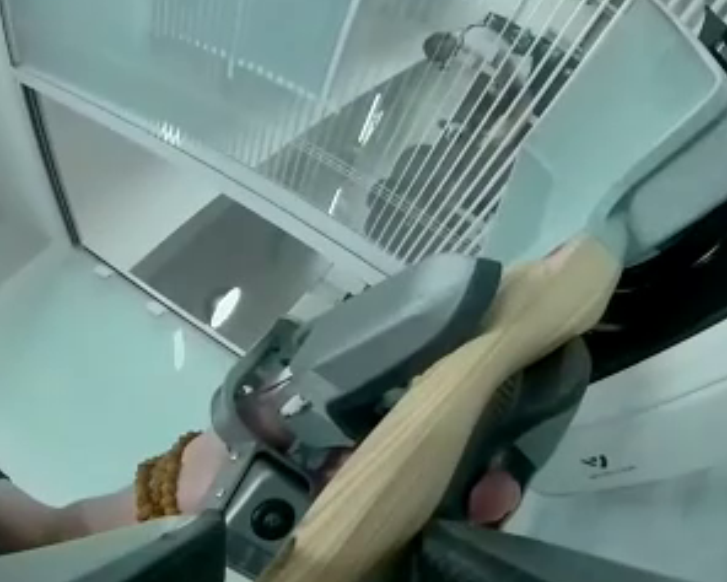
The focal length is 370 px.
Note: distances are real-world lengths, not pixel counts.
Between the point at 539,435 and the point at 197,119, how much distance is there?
3.075ft

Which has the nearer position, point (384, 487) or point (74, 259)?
point (384, 487)

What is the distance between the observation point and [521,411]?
10.5 cm

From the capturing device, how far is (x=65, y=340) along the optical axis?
128.8cm

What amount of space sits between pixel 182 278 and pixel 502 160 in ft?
5.178

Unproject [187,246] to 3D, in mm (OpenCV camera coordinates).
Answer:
(-908, -247, 1810)

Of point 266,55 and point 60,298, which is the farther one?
point 60,298

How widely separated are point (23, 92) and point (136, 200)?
0.746 m

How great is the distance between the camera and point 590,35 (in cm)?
43.9

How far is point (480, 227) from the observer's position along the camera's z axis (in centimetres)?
71.2

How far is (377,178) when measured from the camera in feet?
2.442

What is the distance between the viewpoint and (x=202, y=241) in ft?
6.094

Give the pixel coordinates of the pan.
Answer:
(634, 111)

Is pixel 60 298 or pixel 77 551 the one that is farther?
pixel 60 298

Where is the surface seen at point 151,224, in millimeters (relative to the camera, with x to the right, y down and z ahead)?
(-1048, -355, 1674)

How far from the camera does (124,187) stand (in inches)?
58.74

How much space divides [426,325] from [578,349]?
48 mm

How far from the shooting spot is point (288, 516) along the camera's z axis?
0.120m
